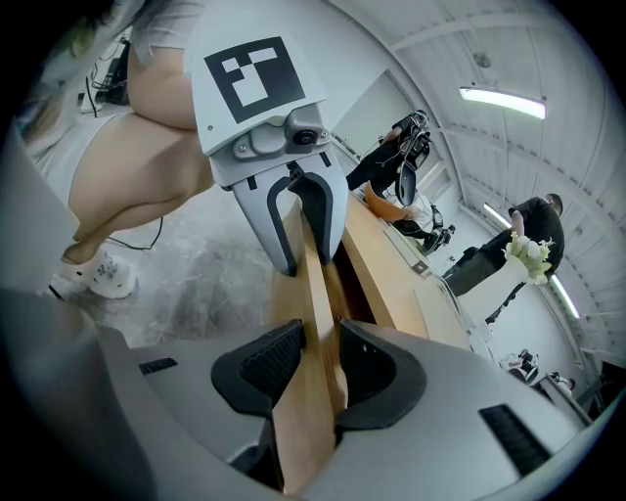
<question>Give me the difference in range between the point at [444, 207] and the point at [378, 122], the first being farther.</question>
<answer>around 141.9 cm</answer>
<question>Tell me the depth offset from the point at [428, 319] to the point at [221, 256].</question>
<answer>around 40.4 cm</answer>
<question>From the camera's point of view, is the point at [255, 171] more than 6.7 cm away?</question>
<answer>yes</answer>
